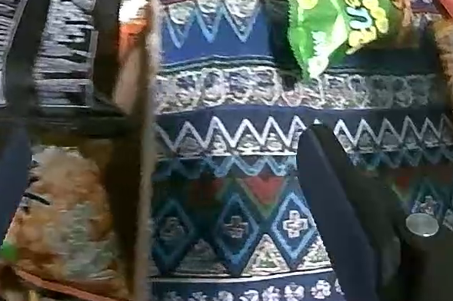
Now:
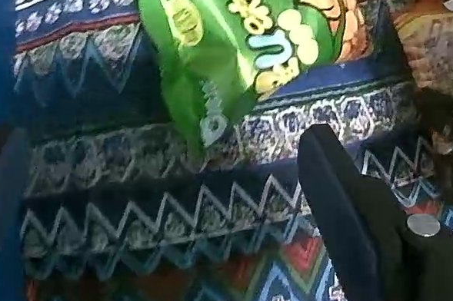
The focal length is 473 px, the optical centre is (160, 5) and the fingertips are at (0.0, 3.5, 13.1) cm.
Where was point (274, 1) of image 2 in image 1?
out of view
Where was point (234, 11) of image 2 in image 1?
out of view
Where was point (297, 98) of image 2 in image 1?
[360, 69]
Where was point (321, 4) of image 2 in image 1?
out of view
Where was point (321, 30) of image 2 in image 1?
[390, 12]
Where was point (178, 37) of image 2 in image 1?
[299, 1]
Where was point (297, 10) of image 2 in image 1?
out of view
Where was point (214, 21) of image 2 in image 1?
out of view
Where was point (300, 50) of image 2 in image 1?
[377, 22]
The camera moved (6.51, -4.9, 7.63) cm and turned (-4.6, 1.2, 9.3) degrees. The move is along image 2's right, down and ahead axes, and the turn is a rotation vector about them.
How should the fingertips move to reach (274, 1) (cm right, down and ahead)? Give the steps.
In image 1: out of view, so can't triangulate
Depth by eye ~ 19.6 cm
Right of the camera = (x - centre x) * depth / focal length = (274 - 160) * 19.6 / 473 = 4.7 cm
Down from the camera = (y - centre y) * depth / focal length = (1 - 5) * 19.6 / 473 = -0.2 cm
Offset = (right, down, depth) - fingertips = (4.7, -0.2, 19.6) - (0.0, 3.5, 13.1) = (4.7, -3.7, 6.5) cm
Between the fingers? no
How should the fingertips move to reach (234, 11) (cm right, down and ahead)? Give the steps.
In image 1: out of view, so can't triangulate
Depth by eye ~ 18.7 cm
Right of the camera = (x - centre x) * depth / focal length = (234 - 160) * 18.7 / 473 = 2.9 cm
Down from the camera = (y - centre y) * depth / focal length = (11 - 5) * 18.7 / 473 = 0.2 cm
Offset = (right, down, depth) - fingertips = (2.9, 0.2, 18.7) - (0.0, 3.5, 13.1) = (2.9, -3.3, 5.6) cm
Between the fingers? no
